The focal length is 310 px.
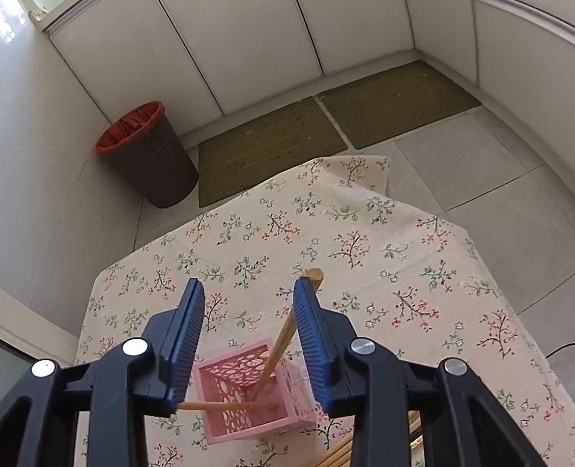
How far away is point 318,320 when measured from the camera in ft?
0.302

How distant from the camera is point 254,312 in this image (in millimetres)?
390

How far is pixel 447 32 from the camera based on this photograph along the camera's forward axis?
29.59 inches

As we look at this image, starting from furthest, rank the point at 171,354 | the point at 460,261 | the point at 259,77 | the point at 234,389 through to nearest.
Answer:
the point at 259,77 > the point at 460,261 > the point at 234,389 > the point at 171,354

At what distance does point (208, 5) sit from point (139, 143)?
0.495m

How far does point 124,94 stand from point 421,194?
3.319 ft

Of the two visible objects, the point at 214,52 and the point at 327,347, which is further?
the point at 214,52

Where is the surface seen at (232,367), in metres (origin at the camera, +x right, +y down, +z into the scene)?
(-0.047, 0.122, 0.264)

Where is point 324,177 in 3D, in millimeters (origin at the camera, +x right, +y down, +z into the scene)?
(58, -85, 474)

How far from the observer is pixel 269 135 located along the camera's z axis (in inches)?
42.10

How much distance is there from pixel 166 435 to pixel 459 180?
807mm

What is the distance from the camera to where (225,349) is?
36.9 cm

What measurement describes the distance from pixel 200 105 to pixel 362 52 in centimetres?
64.1

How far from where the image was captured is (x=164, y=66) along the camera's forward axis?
89.6 centimetres

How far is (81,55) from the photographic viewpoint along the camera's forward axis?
76.9cm

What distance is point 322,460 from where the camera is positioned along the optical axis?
25.4 cm

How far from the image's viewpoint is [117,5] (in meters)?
0.685

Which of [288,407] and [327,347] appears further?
[288,407]

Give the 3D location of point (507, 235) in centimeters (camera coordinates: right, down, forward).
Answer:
(50.1, 1.4, 58.6)

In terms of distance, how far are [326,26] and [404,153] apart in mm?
521

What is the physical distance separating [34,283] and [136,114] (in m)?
0.688

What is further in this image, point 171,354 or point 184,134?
point 184,134

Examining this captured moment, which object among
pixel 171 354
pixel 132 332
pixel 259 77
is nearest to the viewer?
pixel 171 354
